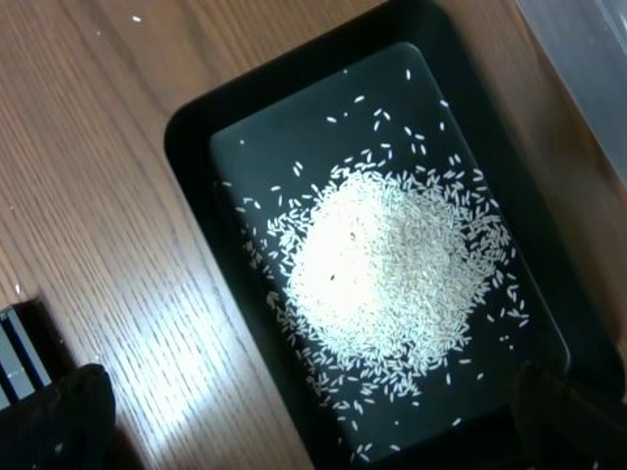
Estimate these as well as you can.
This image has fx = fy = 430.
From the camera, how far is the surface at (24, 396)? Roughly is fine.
28 centimeters.
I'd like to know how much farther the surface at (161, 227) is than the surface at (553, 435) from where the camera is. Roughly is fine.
22 centimeters.
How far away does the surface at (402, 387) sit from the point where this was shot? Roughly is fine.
28 centimeters.
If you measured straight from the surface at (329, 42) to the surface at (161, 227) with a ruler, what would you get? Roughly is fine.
17 centimeters.
